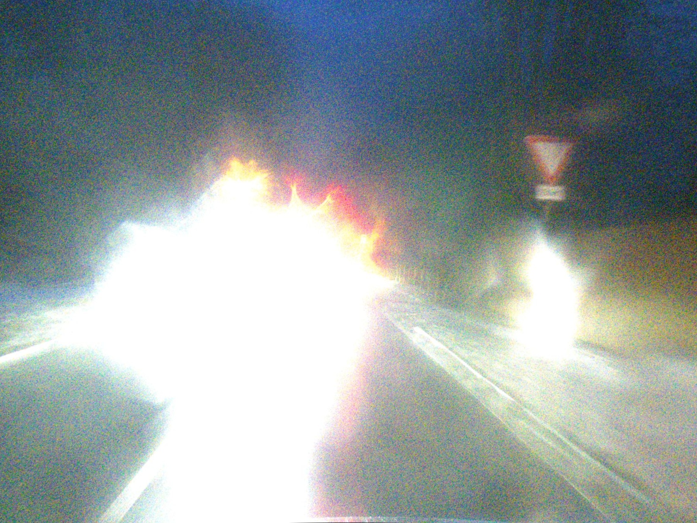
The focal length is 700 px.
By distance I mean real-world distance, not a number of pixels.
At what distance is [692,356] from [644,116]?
1061 centimetres

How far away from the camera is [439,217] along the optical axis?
44.6 metres

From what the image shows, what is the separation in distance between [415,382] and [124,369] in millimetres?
3913

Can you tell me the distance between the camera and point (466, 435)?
20.4 feet

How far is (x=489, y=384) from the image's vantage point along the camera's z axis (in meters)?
8.34

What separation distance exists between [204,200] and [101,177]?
10313 mm

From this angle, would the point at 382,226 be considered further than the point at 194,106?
Yes

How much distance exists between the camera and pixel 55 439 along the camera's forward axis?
591cm

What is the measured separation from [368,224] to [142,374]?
46.7 metres

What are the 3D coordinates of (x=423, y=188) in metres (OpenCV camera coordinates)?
(4.89, -4.54, 46.11)

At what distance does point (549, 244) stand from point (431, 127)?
26.4 m

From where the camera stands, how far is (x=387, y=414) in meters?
6.99

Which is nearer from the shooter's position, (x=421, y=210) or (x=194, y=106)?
(x=194, y=106)

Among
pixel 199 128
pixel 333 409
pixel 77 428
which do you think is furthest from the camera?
pixel 199 128

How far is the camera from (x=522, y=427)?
6.36 m

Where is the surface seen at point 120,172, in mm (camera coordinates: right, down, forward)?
(-14931, -5571, 45996)

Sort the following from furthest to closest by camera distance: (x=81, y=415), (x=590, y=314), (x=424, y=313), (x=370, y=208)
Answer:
(x=370, y=208)
(x=424, y=313)
(x=590, y=314)
(x=81, y=415)

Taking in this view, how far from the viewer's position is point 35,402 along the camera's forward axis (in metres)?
7.22

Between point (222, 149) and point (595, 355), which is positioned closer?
point (595, 355)

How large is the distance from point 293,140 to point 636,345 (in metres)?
49.3

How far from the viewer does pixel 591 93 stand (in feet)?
78.8

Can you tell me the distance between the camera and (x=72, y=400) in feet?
24.1

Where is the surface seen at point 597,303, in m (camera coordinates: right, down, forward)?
(4.34, 0.70, 12.32)
